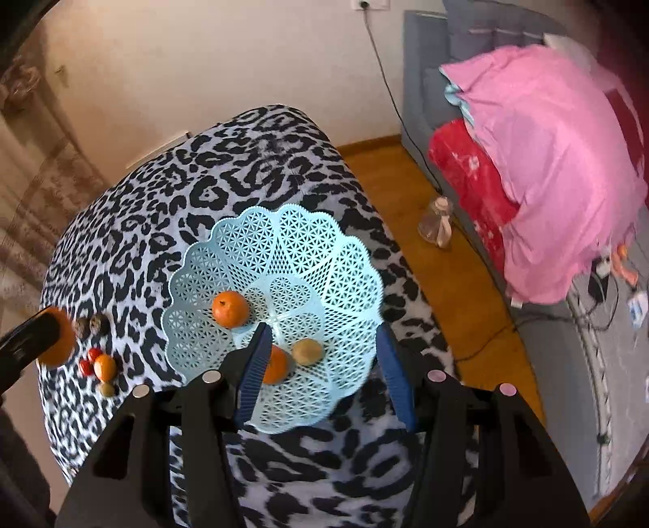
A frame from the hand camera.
Which of these is closer to the viewer: the black-and-white leopard-print cloth seen at (x=227, y=171) or the point at (x=308, y=94)? Answer in a sentence.
=> The black-and-white leopard-print cloth seen at (x=227, y=171) is nearer the lens.
Which of these is closer to the viewer: the small tan fruit seen at (x=308, y=351) or the pale blue lattice basket seen at (x=308, y=244)? Answer in a sentence.
=> The small tan fruit is nearer the lens.
Which of these is closer to the viewer: the point at (x=210, y=193) or the point at (x=280, y=399)? Answer in a sentence.
=> The point at (x=280, y=399) is nearer the lens.
Which of these is closer to the viewer: the point at (x=435, y=142) or the point at (x=350, y=321)? Answer in a sentence.
=> The point at (x=350, y=321) is nearer the lens.
Which of these is closer to the viewer: the point at (x=479, y=100) or the point at (x=173, y=114)? Answer in a sentence.
=> The point at (x=479, y=100) is nearer the lens.
Tell me how far it is between the point at (x=350, y=321) and the small tan fruit seen at (x=308, y=351). Tell me briefly.
=> About 4.9 cm.
